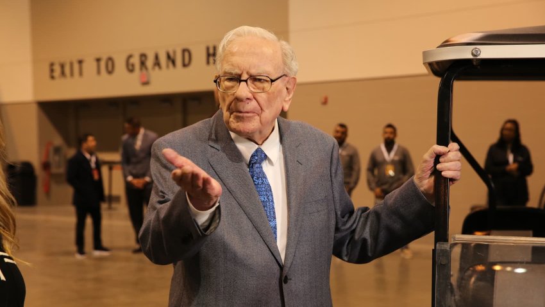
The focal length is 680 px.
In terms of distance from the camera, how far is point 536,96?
33.1 ft

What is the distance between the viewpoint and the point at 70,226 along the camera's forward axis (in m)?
13.3

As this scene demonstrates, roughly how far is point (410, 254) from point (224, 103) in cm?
737

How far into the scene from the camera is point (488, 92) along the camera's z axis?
34.0 ft

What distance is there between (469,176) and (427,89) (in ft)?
5.02

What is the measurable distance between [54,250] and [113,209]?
582 centimetres

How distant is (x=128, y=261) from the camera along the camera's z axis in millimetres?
9000

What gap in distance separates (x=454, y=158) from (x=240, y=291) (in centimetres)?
85

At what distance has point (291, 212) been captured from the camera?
2393 millimetres

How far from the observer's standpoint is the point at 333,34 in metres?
12.0

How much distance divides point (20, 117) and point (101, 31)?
12.1ft

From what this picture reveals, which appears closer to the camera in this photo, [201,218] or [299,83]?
[201,218]

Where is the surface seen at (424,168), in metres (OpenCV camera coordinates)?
(0.54, 0.05, 2.41)

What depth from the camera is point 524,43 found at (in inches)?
86.4

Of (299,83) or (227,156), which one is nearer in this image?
(227,156)

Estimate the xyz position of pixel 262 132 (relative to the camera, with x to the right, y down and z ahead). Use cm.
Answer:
(-4, -8, 247)

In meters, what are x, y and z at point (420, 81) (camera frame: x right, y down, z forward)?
(2.37, -1.15, 10.95)

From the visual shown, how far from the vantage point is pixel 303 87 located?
490 inches

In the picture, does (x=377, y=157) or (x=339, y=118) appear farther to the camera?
(x=339, y=118)

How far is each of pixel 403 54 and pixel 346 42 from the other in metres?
1.17

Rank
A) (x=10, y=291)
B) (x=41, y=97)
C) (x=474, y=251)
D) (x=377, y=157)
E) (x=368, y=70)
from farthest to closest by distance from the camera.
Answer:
(x=41, y=97), (x=368, y=70), (x=377, y=157), (x=474, y=251), (x=10, y=291)

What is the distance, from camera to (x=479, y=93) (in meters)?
10.4

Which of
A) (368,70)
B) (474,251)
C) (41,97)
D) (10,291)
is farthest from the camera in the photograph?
(41,97)
